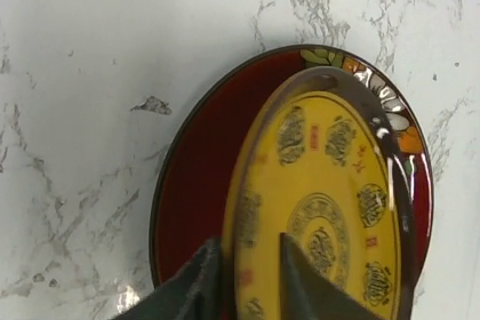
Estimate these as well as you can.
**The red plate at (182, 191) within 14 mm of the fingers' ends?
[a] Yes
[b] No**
b

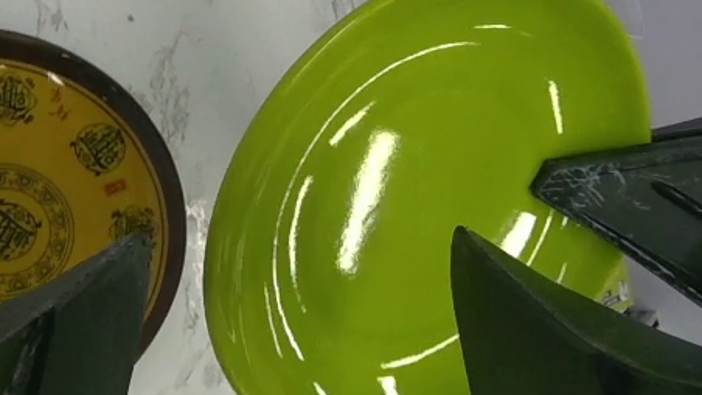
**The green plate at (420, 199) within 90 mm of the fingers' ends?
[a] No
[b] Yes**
b

